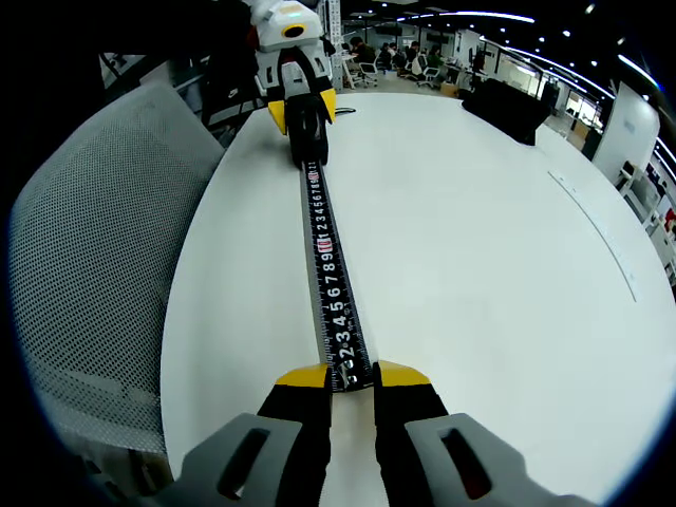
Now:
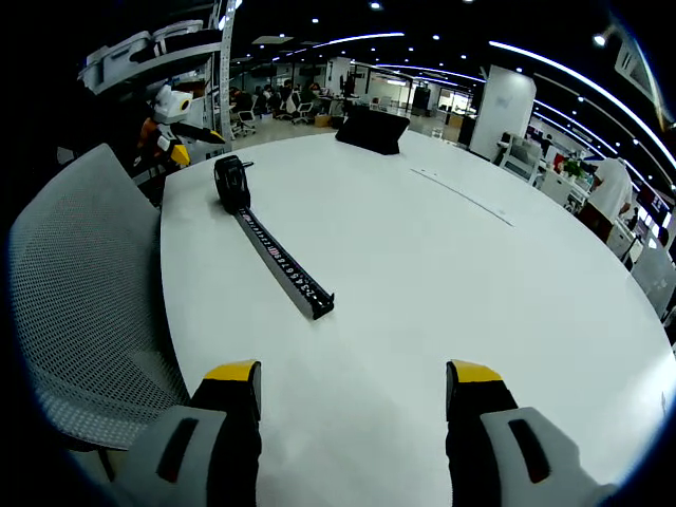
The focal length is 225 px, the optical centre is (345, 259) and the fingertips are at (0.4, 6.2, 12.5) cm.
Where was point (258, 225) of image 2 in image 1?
[322, 193]
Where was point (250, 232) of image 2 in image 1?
[308, 202]
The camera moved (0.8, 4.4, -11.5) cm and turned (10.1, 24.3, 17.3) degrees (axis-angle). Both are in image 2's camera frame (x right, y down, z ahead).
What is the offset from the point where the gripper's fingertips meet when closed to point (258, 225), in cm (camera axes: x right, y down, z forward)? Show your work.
In image 1: (322, 193)
Lens distortion: too large to triangulate
Depth ≈ 30.0 cm
Right of the camera ≈ -12.5 cm
Down from the camera ≈ -4.9 cm
From the fingertips = (right, down, depth) − fingertips = (-12.5, -4.9, 30.0) − (0.4, 6.2, 12.5) = (-12.9, -11.1, 17.5) cm
Between the fingers? no
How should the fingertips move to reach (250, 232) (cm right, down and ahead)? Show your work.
In image 1: (308, 202)
Lens distortion: too large to triangulate
Depth ≈ 29.1 cm
Right of the camera ≈ -13.2 cm
Down from the camera ≈ -3.8 cm
From the fingertips = (right, down, depth) − fingertips = (-13.2, -3.8, 29.1) − (0.4, 6.2, 12.5) = (-13.6, -10.0, 16.6) cm
Between the fingers? no
